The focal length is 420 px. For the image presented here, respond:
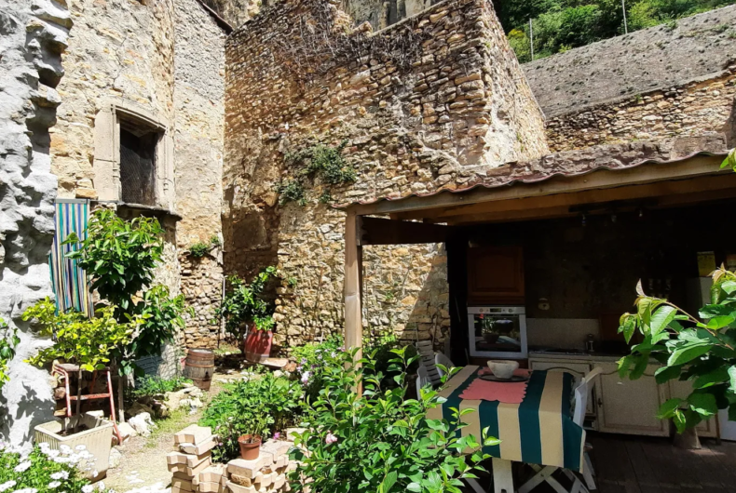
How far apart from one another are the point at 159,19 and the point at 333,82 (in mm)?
3337

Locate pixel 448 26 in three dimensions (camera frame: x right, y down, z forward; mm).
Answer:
(1158, -3405, 7020)

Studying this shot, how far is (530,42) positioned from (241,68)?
16.9 metres

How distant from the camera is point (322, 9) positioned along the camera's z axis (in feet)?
28.4

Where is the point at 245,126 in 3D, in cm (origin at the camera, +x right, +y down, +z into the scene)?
(-293, -279, 963)

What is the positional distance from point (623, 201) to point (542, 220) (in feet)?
5.67

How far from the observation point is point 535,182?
329 centimetres

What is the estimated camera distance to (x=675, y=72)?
12962 millimetres

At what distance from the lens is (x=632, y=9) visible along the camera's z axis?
2172cm

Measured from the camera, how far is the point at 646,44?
15.2 m

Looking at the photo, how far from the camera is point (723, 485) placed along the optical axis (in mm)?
4035

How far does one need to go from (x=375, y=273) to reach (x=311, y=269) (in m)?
1.44

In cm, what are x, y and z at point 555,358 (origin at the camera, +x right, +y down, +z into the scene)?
(215, 135, 540)

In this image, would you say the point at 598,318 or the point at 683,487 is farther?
the point at 598,318

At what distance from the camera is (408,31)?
743 cm

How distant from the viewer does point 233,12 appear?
20067 millimetres

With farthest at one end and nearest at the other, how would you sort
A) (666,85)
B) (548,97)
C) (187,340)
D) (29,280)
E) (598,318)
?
(548,97), (666,85), (187,340), (598,318), (29,280)

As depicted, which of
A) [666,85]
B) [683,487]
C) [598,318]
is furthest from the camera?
[666,85]

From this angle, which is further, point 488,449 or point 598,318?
point 598,318

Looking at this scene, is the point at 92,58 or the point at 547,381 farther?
the point at 92,58

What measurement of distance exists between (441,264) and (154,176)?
5081mm

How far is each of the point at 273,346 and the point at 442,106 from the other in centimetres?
517

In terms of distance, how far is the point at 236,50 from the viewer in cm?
1014
